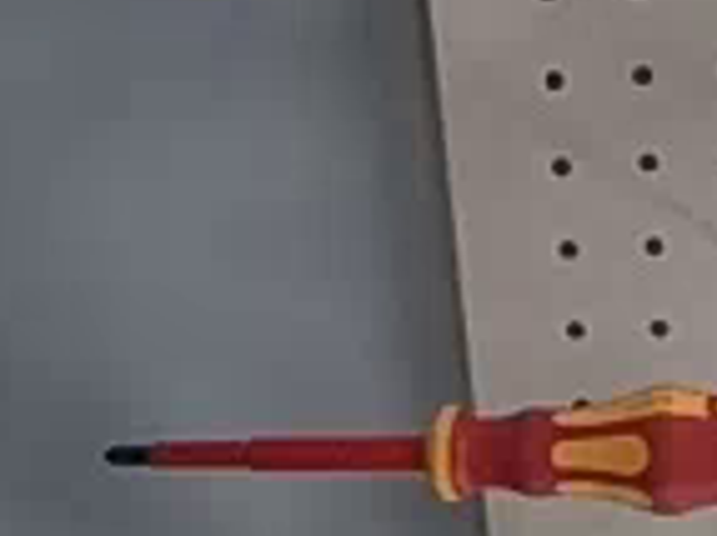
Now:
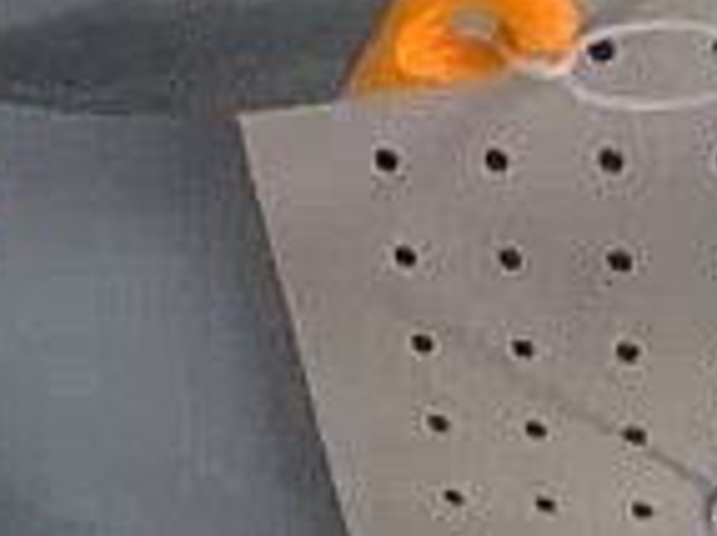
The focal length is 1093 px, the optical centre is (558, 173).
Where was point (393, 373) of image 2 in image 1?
[533, 199]
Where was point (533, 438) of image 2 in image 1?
[653, 256]
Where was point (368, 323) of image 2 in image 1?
[516, 148]
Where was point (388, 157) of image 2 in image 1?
out of view
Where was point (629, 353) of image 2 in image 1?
out of view
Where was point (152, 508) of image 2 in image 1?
[262, 421]
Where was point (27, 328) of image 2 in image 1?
[175, 225]
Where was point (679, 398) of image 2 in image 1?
out of view
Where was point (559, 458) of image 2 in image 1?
[674, 276]
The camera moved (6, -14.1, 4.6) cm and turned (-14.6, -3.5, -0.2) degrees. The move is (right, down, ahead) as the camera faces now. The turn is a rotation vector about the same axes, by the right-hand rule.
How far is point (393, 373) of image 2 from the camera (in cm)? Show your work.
Match in image 1: (533, 199)
Lens distortion: small
Without the rotation = (533, 199) rotated by (14.6, 3.5, 0.2) degrees = (601, -84)
Disparity in y = -84 - 373 = -457 px
Pixels from centre = -84 - 173 = -257 px
Depth = (focal length · move down - pixels from centre · move ahead) / disparity = (1093 · (-14.1) - (-257) · 4.6) / (-457) = (-15411.3 - (-1182.2)) / (-457) = -14229.1 / (-457) = 31.1 cm
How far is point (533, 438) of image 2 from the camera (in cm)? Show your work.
Match in image 1: (653, 256)
Lens distortion: small
Without the rotation = (653, 256) rotated by (14.6, 3.5, 0.2) degrees = (723, -25)
Disparity in y = -25 - 438 = -463 px
Pixels from centre = -25 - 173 = -198 px
Depth = (focal length · move down - pixels from centre · move ahead) / disparity = (1093 · (-14.1) - (-198) · 4.6) / (-463) = (-15411.3 - (-910.8)) / (-463) = -14500.5 / (-463) = 31.3 cm
